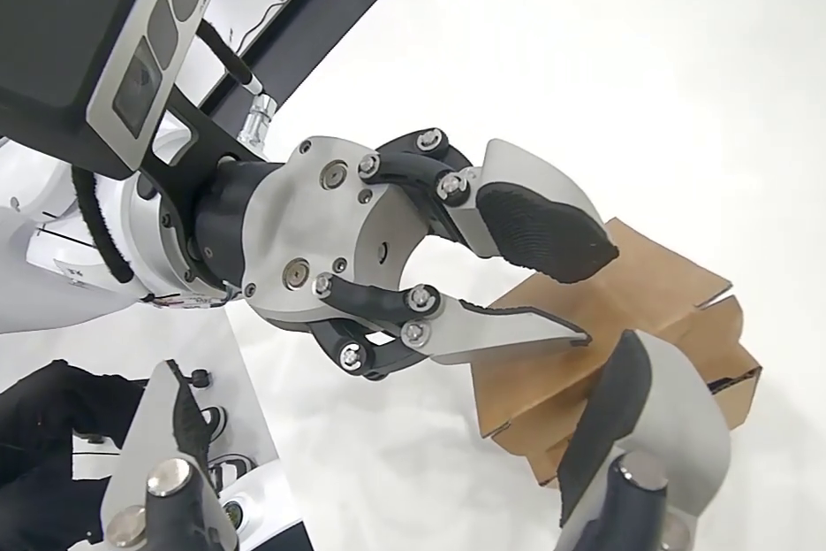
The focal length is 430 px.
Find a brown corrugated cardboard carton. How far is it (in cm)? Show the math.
Location: (532, 402)
Endpoints: (473, 384), (738, 304)
Size in the image = sqrt((738 - 473)^2 + (384 - 304)^2) = 277 px
True size ≈ 9.4 cm
Distance from the camera = focal length * true size / size in the image = 430 * 9.4 / 277 = 14.6 cm
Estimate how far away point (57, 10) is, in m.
0.072
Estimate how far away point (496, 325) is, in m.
0.136
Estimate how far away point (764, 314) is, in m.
0.213
